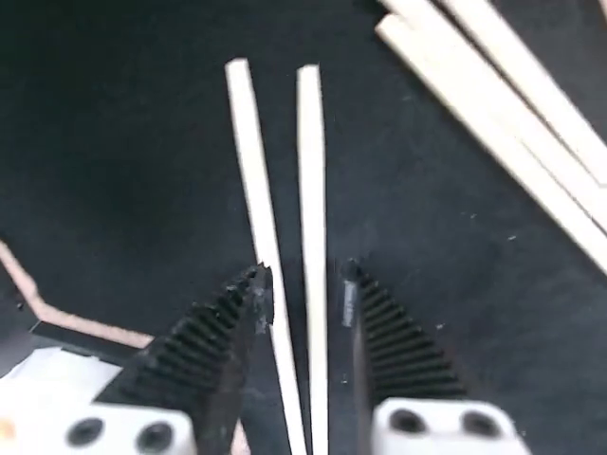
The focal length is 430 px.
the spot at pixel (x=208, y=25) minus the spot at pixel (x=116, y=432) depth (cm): 3
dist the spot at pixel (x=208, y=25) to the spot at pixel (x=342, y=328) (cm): 10
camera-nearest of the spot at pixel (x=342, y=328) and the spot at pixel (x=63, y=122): spot at pixel (x=63, y=122)
